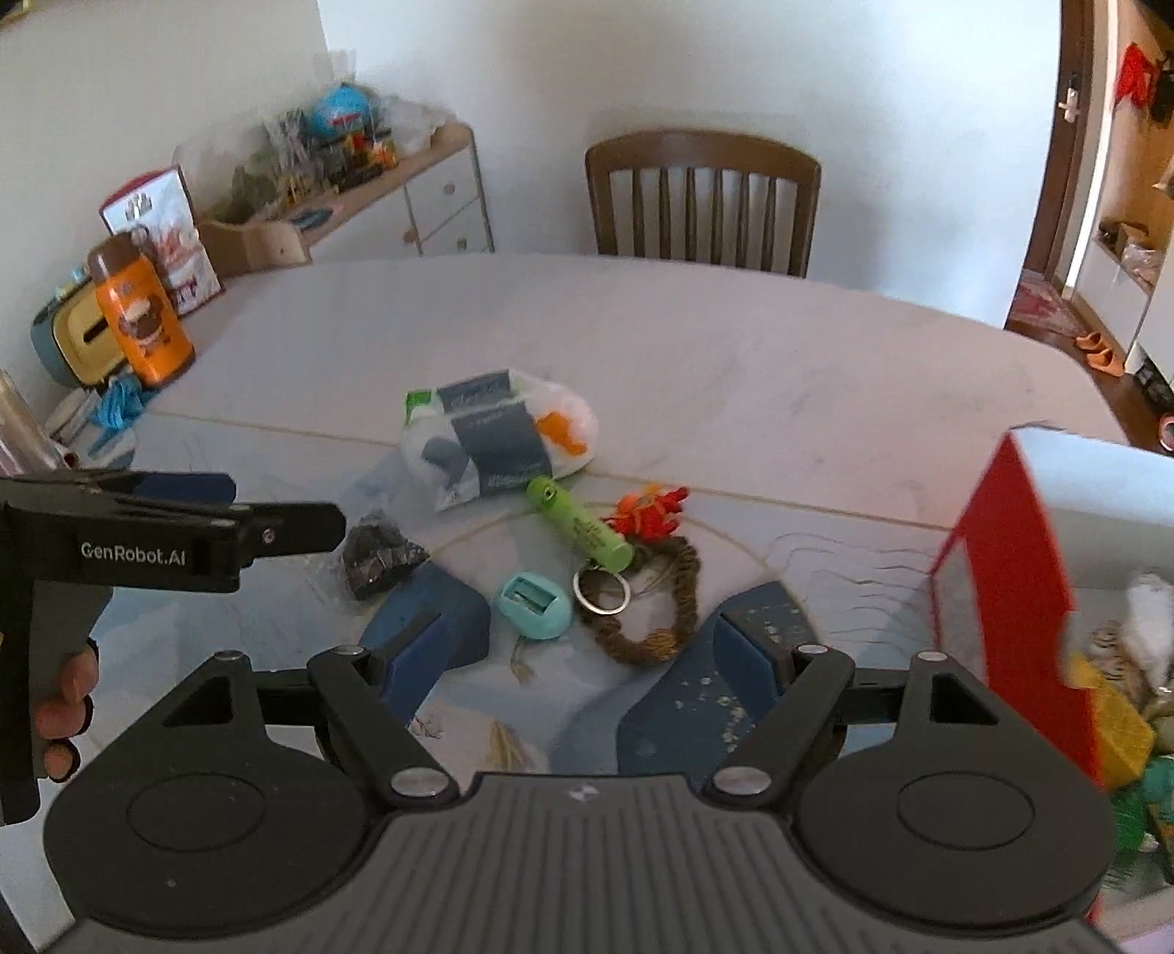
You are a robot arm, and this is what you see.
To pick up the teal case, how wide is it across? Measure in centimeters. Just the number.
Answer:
3.8
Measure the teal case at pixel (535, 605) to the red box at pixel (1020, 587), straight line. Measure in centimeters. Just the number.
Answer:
22.0
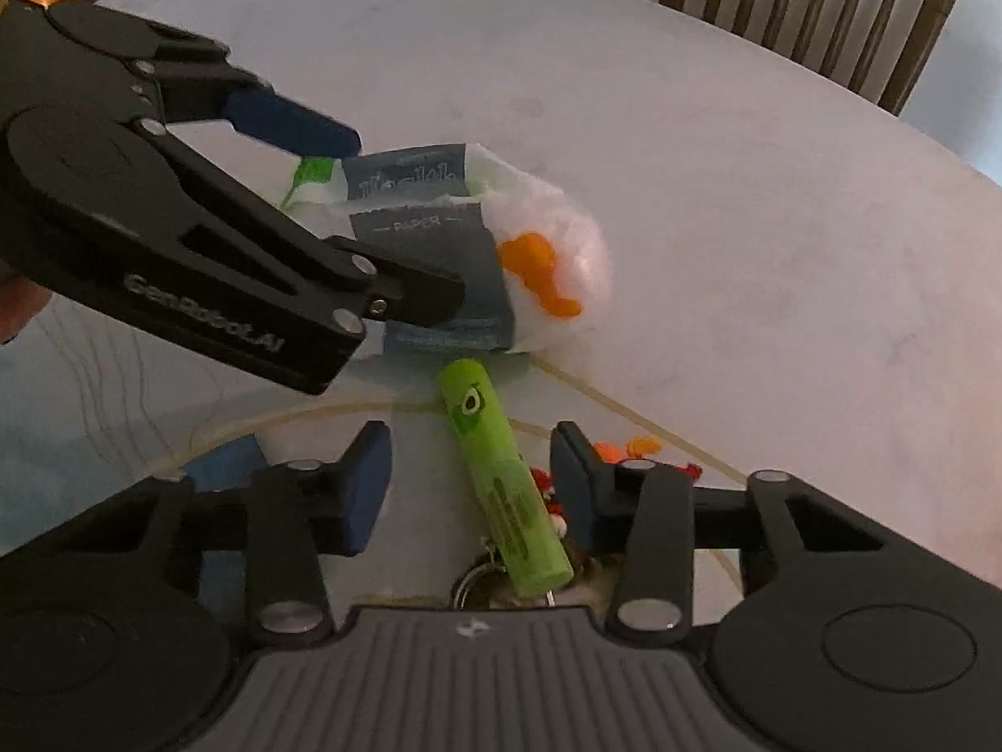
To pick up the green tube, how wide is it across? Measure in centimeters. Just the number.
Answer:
1.8
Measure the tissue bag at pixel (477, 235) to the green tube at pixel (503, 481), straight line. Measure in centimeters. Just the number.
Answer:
7.4
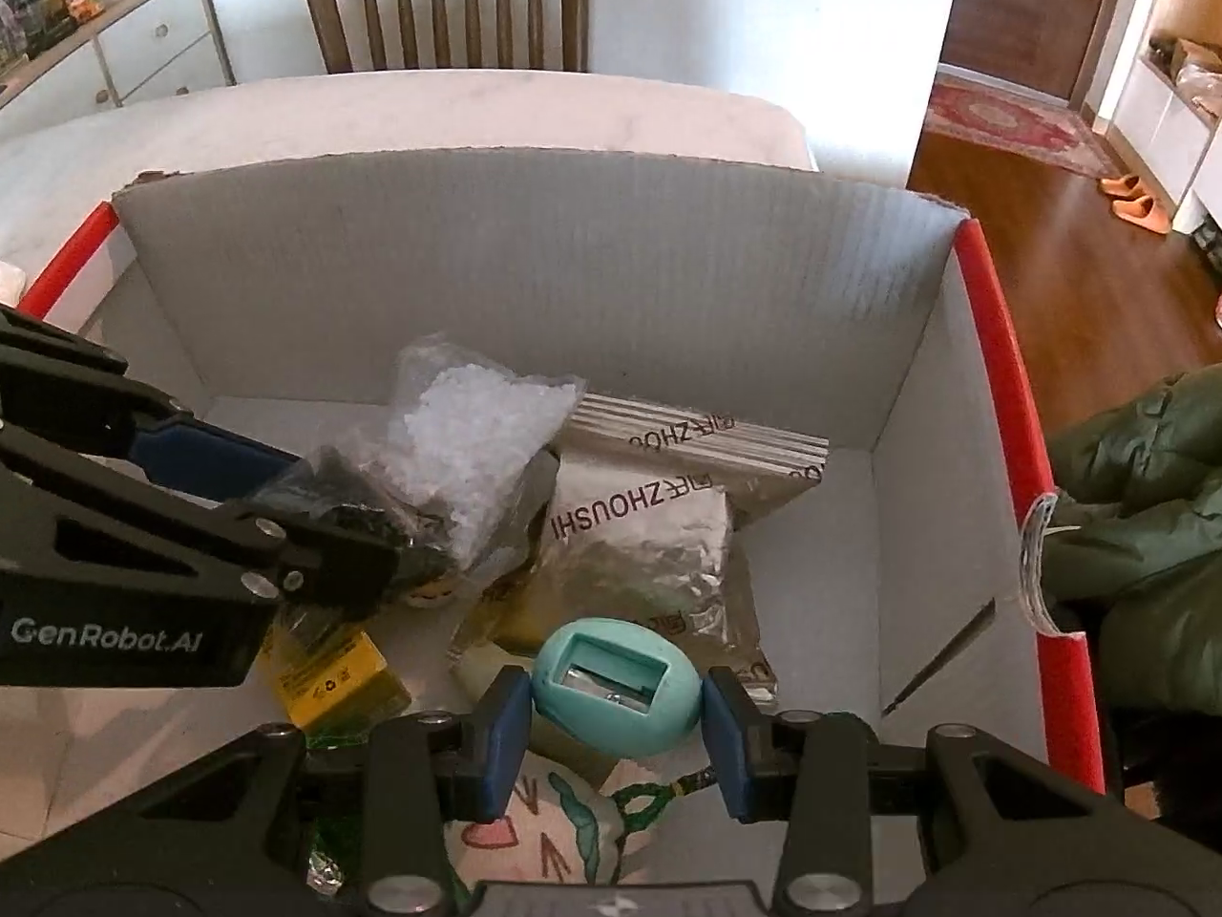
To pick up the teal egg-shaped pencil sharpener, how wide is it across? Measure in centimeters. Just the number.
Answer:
3.5
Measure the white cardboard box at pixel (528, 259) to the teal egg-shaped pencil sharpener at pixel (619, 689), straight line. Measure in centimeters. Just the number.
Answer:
12.9
